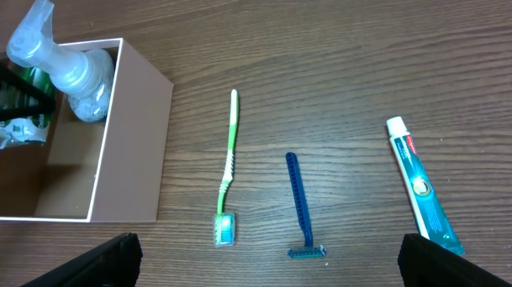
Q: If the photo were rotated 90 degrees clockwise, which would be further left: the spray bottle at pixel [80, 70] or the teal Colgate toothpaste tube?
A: The teal Colgate toothpaste tube.
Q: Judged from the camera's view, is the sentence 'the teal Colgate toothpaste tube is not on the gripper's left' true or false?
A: True.
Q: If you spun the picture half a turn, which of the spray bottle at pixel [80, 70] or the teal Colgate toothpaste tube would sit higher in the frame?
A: The teal Colgate toothpaste tube.
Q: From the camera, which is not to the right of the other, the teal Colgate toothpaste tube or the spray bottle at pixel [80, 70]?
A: The spray bottle.
